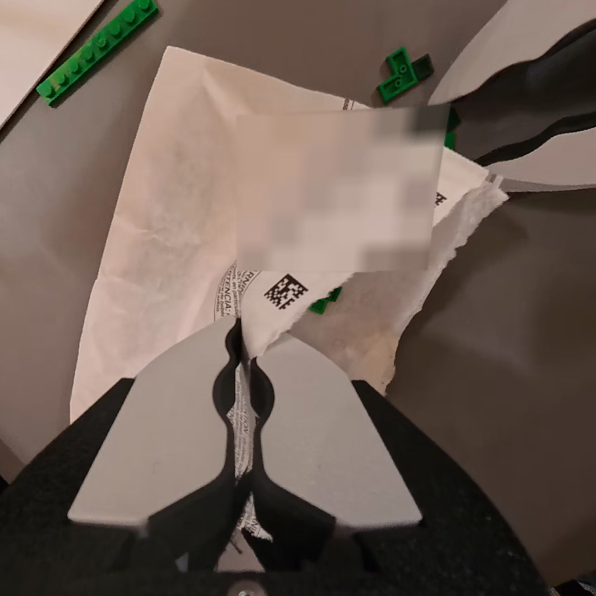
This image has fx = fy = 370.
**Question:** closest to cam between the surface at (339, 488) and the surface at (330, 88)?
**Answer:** the surface at (339, 488)

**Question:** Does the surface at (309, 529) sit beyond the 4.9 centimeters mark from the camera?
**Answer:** yes

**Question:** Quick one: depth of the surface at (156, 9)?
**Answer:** approximately 17.2 centimeters

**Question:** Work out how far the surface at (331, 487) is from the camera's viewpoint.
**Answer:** approximately 6.7 centimeters

